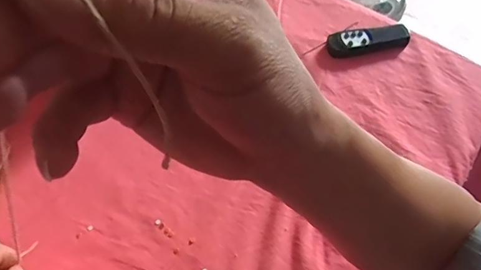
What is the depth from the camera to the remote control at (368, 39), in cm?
56.8
